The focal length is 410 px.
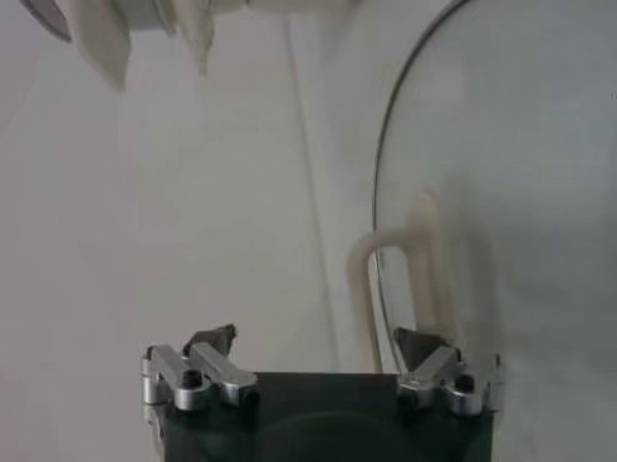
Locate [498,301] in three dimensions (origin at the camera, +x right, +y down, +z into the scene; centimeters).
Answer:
(9.6, 3.6, 20.9)

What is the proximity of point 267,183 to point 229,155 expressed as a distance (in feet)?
0.210

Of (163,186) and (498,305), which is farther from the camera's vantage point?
(163,186)

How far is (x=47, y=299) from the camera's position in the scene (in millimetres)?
525

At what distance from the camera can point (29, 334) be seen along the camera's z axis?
0.522 metres

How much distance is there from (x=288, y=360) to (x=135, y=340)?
207mm

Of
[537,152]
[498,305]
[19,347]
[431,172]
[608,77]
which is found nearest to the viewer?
[608,77]

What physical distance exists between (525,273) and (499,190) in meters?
0.040

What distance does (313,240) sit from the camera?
1.878 feet

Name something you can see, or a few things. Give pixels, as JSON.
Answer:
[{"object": "handle", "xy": [401, 283]}]

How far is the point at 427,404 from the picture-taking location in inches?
5.90

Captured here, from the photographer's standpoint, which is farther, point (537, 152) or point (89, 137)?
point (89, 137)

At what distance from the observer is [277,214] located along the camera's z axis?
56.8cm

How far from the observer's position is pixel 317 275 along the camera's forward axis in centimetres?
57.4

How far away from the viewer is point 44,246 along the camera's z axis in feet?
1.723

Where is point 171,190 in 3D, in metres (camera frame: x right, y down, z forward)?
(-0.183, -0.054, 0.548)

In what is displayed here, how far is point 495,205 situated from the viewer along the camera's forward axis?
0.198m

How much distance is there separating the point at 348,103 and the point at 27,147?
1.398ft
